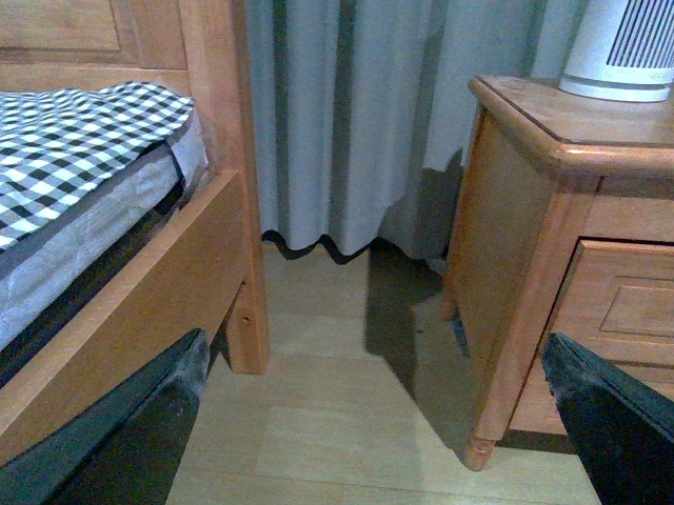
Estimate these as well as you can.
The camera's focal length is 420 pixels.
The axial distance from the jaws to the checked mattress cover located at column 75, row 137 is 26.7 centimetres.
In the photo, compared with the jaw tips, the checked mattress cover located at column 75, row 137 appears higher.
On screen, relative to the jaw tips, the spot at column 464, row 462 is lower.
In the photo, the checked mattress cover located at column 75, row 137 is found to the left of the gripper.
